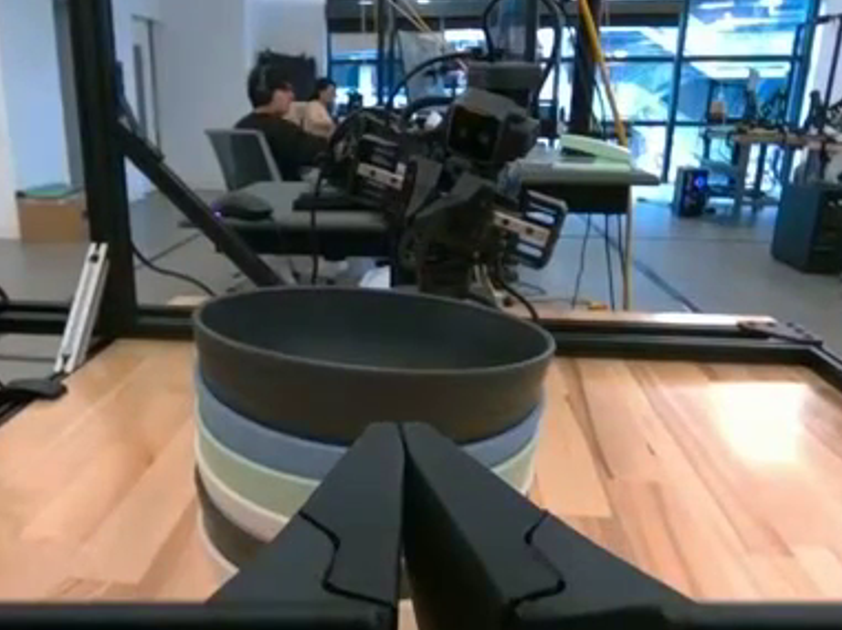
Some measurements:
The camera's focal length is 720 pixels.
**Question:** Current distance from fingertips to the top black bowl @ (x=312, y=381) (cm)? Leave out the unit.
**Answer:** 14.4

